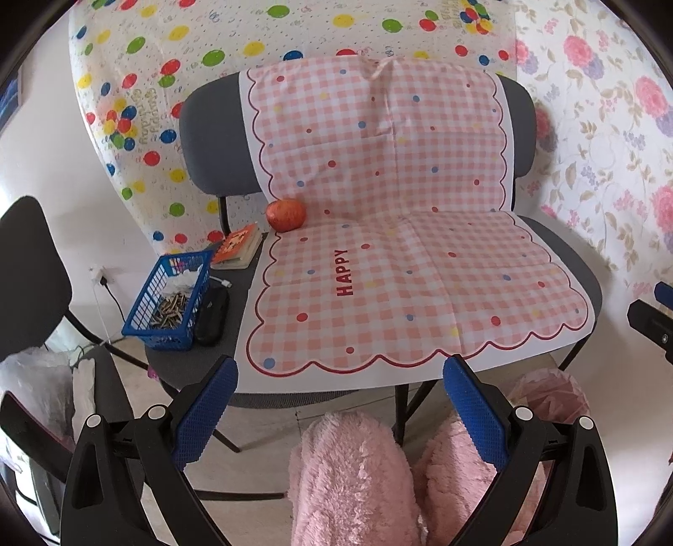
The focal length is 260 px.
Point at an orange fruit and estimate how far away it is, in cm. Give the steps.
Pixel: (286, 214)
Opposite edges: (266, 219), (306, 211)
Apparent size = √((306 - 266)² + (219 - 211)²) = 41 px
Physical size ≈ 8.4 cm
Depth = focal length × physical size / apparent size = 260 × 8.4 / 41 = 53.3 cm
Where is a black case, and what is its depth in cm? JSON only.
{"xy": [212, 313], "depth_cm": 33.0}
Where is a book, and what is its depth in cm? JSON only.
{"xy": [237, 248], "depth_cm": 43.5}
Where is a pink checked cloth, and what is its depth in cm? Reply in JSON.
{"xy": [399, 252], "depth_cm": 41.9}
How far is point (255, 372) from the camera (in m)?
0.285
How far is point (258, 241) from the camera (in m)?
0.489
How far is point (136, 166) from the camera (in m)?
0.462
